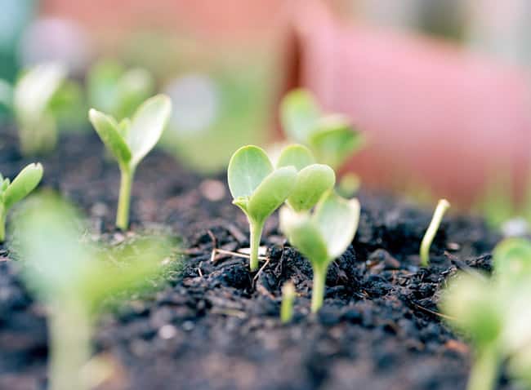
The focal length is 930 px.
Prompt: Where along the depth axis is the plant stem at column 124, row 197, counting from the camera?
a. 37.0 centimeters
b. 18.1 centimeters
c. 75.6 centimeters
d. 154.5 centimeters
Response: a

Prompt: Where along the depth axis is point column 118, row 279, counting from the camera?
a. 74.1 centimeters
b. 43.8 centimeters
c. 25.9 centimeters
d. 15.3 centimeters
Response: c

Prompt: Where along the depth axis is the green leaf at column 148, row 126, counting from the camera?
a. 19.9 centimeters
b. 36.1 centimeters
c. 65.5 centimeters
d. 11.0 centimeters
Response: b

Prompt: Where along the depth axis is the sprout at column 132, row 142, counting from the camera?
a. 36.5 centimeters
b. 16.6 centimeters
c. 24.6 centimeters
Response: a

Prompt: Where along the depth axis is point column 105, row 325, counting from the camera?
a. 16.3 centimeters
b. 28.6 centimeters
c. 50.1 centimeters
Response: b

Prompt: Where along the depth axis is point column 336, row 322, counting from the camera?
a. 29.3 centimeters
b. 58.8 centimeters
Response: a

